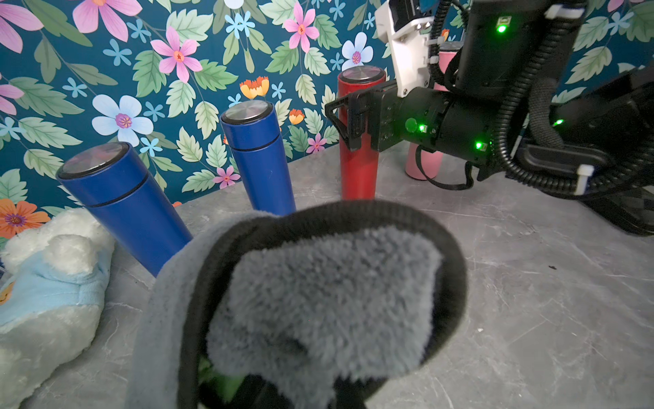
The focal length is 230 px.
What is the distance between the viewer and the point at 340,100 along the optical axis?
30.0 cm

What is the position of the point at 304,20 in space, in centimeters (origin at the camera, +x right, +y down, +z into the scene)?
(-2.3, -34.7, 45.7)

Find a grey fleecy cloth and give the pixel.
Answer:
(325, 301)

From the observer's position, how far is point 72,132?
0.395m

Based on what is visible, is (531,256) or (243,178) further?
(531,256)

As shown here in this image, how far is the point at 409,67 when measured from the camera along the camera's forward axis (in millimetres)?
244

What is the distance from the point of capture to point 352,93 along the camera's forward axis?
0.265 metres

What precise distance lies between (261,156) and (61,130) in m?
0.393

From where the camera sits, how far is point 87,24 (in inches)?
13.28

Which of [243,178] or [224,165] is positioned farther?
[224,165]

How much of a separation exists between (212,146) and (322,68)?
0.298 metres

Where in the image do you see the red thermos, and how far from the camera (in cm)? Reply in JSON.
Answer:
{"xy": [358, 169], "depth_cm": 36.7}

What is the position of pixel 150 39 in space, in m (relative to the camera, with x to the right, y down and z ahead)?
(-0.273, -0.258, 0.377)

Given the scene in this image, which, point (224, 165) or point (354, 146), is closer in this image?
point (354, 146)

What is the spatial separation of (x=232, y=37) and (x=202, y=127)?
0.172 metres

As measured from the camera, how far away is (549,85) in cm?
16.3

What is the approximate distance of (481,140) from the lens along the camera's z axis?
0.205 metres

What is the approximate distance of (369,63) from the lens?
1.855 feet

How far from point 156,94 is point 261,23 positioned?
0.756ft
